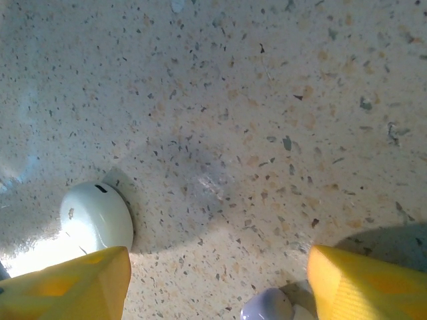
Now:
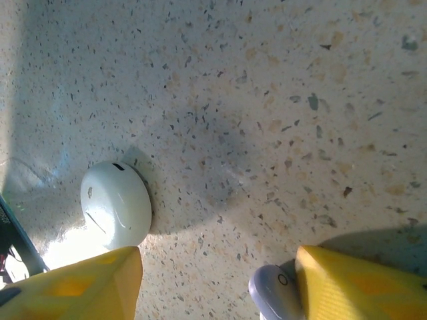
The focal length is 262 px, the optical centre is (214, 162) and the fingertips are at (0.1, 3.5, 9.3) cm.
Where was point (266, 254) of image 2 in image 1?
[243, 275]
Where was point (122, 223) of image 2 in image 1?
[104, 243]
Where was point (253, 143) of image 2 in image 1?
[232, 174]
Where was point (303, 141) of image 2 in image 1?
[277, 176]
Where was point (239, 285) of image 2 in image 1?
[217, 303]
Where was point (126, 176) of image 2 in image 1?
[109, 198]
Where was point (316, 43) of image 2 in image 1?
[290, 92]
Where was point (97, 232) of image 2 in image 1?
[77, 252]
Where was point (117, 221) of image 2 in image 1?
[99, 241]
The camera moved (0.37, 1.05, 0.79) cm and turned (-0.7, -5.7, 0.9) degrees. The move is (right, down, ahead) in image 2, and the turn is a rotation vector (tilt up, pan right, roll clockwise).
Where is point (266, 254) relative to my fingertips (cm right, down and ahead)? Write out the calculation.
Match in image 1: (243, 275)
Lens distortion: small
Corrected for the turn = (243, 275) rotated by (0.7, 5.7, -0.9) degrees = (271, 272)
Shift in y = 272 - 254 = 18 px
Pixels from centre = 272 - 162 = 110 px
Depth = (focal length * move down - pixels from centre * move ahead) / shift = (262 * 1.05 - 110 * 0.79) / 18 = (275.1 - 86.9) / 18 = 188.2 / 18 = 10.5 cm
Right of the camera = (x - centre x) * depth / focal length = (266 - 214) * 10.5 / 262 = 2.1 cm
Down from the camera = (y - centre y) * depth / focal length = (254 - 162) * 10.5 / 262 = 3.7 cm
Offset = (right, down, depth) - fingertips = (2.1, 3.7, 10.5) - (0.1, 3.5, 9.3) = (2.0, 0.2, 1.2) cm
Between the fingers? maybe
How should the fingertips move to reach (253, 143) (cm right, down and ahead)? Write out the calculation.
Match in image 1: (232, 174)
Lens distortion: small
Corrected for the turn = (232, 174) rotated by (0.7, 5.7, -0.9) degrees = (259, 170)
Shift in y = 170 - 143 = 27 px
Pixels from centre = 170 - 162 = 8 px
Depth = (focal length * move down - pixels from centre * move ahead) / shift = (262 * 1.05 - 8 * 0.79) / 27 = (275.1 - 6.32) / 27 = 268.78 / 27 = 10.0 cm
Right of the camera = (x - centre x) * depth / focal length = (253 - 214) * 10.0 / 262 = 1.5 cm
Down from the camera = (y - centre y) * depth / focal length = (143 - 162) * 10.0 / 262 = -0.7 cm
Offset = (right, down, depth) - fingertips = (1.5, -0.7, 10.0) - (0.1, 3.5, 9.3) = (1.4, -4.2, 0.7) cm
Between the fingers? no
